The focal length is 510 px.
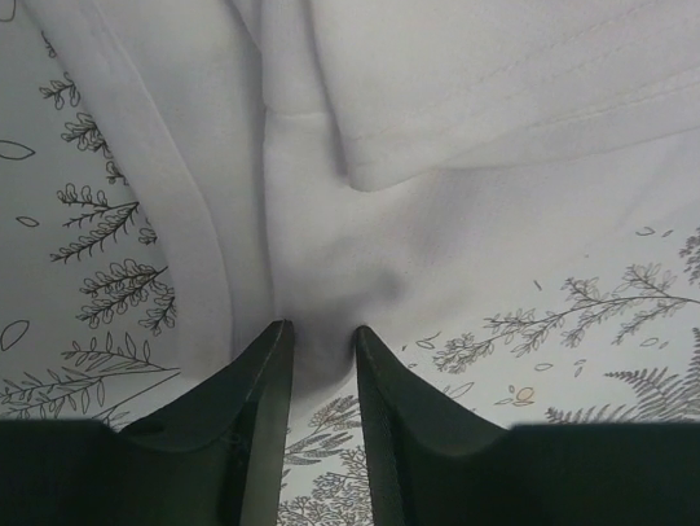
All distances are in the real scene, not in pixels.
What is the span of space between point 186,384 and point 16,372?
4.7 cm

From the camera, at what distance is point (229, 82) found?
0.383 feet

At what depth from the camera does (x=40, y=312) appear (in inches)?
5.11

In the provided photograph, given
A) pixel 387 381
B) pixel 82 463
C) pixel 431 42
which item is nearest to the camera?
pixel 82 463

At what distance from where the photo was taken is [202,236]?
13.2 centimetres

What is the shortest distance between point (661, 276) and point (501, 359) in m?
0.070

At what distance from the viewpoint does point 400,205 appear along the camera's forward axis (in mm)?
143

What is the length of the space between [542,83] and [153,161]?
0.324ft

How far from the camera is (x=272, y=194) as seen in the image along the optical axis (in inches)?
5.06

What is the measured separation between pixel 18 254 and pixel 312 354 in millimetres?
85

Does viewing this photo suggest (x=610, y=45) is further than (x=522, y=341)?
No

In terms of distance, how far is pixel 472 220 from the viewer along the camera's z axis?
0.498ft

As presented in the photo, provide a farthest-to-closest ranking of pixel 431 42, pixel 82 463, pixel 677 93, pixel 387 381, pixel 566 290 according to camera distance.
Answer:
pixel 566 290 > pixel 677 93 > pixel 431 42 > pixel 387 381 > pixel 82 463

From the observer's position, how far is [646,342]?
21.6 centimetres

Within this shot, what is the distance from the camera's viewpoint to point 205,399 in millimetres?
87

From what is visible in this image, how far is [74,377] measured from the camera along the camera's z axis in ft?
0.465

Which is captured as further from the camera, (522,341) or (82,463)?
(522,341)

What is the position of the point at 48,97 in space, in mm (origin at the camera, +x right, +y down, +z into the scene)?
(-66, -36, 108)

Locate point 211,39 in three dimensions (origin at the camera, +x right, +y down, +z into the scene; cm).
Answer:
(-3.1, -5.0, 11.2)

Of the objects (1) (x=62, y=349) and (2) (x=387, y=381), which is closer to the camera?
(2) (x=387, y=381)

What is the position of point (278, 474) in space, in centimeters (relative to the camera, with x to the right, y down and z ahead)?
(-1.7, 5.2, 12.2)

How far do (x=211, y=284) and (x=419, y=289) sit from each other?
0.062m
